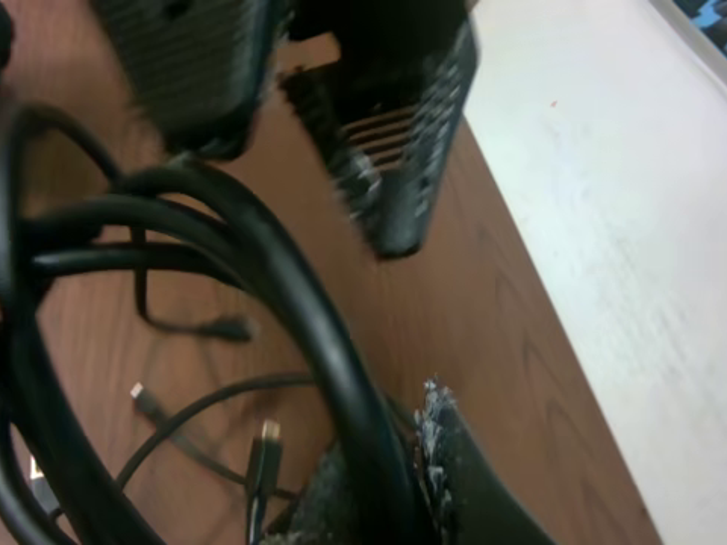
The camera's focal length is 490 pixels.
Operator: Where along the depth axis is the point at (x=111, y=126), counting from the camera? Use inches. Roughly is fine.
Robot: 22 inches
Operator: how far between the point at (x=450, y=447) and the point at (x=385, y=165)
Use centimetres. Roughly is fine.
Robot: 10 centimetres
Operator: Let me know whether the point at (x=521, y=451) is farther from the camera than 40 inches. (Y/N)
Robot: N
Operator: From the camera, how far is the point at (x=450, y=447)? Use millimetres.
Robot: 73 millimetres
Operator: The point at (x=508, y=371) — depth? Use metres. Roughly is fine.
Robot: 0.64 metres
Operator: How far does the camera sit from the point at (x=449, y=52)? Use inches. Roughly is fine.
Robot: 6 inches
